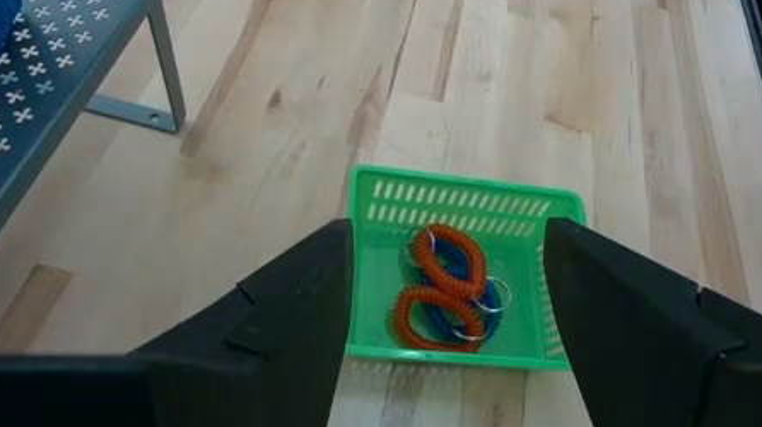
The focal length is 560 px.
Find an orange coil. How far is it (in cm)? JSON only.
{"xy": [419, 292], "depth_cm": 33.9}
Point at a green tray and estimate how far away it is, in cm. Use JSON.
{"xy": [400, 198], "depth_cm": 35.9}
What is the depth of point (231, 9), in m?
0.47
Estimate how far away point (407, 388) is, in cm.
32.8
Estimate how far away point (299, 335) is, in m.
0.07
